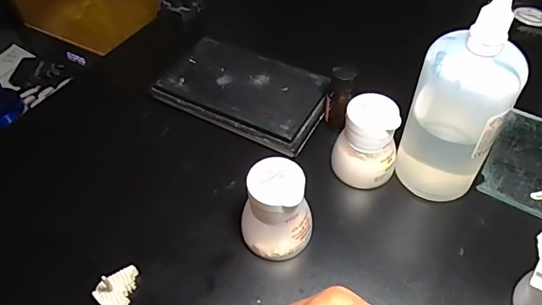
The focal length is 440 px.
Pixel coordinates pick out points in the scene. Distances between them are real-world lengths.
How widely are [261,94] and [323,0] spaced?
37.1 cm

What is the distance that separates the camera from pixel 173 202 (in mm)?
351

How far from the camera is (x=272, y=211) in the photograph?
0.915ft

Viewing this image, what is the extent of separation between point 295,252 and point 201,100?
0.517 ft

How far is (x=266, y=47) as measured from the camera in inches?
26.38

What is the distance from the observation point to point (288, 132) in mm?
365

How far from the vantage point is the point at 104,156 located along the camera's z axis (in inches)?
20.32

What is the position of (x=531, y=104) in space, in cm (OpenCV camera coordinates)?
(23.7, -4.4, 40.4)

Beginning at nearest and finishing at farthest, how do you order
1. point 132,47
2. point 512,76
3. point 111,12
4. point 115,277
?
point 512,76 < point 115,277 < point 132,47 < point 111,12

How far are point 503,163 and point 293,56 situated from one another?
40.0cm

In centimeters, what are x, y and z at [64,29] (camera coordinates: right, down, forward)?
(-33.7, -20.0, 71.5)

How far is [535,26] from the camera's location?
44.1 cm

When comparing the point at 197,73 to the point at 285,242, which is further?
the point at 197,73

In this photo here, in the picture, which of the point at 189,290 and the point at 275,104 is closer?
the point at 189,290

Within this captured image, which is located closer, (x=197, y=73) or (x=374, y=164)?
(x=374, y=164)

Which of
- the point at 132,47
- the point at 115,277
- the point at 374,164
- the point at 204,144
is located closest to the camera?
the point at 115,277

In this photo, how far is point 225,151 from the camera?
0.373m

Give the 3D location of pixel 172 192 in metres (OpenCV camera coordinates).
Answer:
(-0.079, 0.032, 0.357)

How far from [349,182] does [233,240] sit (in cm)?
9.9

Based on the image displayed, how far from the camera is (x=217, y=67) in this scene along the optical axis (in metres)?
0.417

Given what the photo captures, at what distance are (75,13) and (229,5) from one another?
0.288 meters

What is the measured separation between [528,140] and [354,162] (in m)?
0.158

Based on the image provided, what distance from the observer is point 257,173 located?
28.8cm
